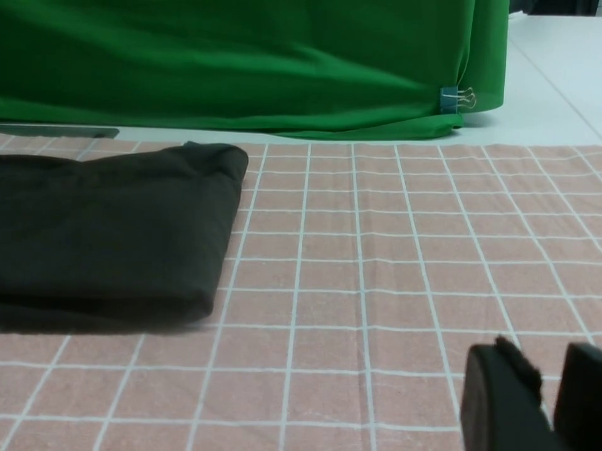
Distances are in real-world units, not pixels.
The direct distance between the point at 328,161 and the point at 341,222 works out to 129 mm.
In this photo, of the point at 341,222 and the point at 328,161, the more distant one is the point at 328,161.
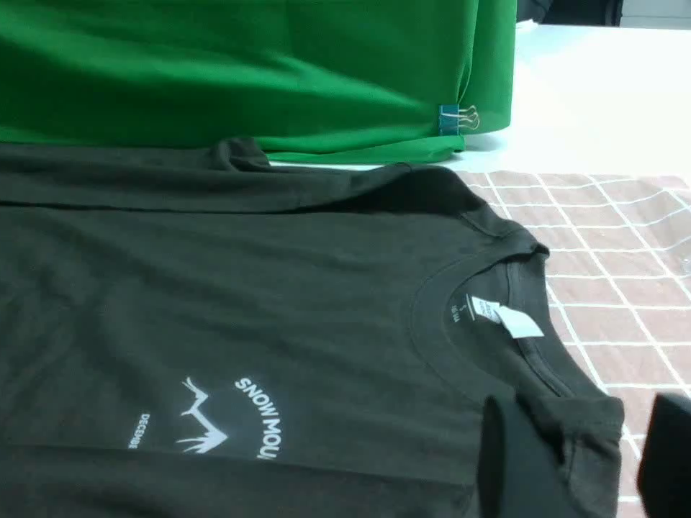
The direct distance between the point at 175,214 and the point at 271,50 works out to 198 mm.
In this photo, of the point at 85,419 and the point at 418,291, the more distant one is the point at 418,291.
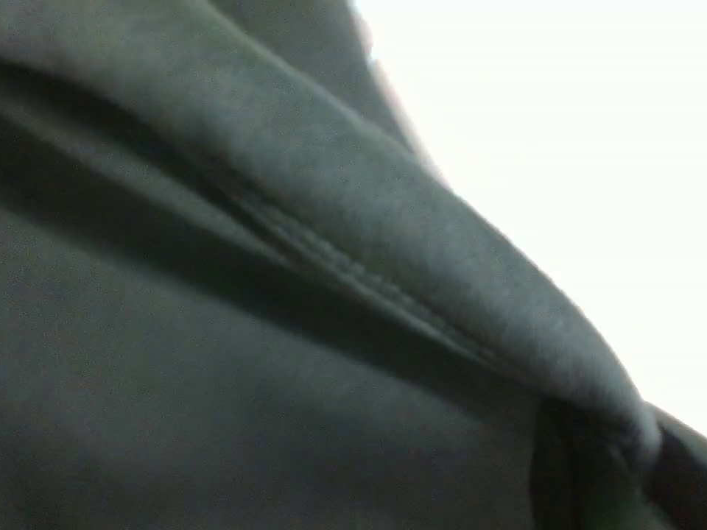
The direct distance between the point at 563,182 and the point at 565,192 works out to 3 mm.
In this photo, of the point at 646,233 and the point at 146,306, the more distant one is the point at 646,233.
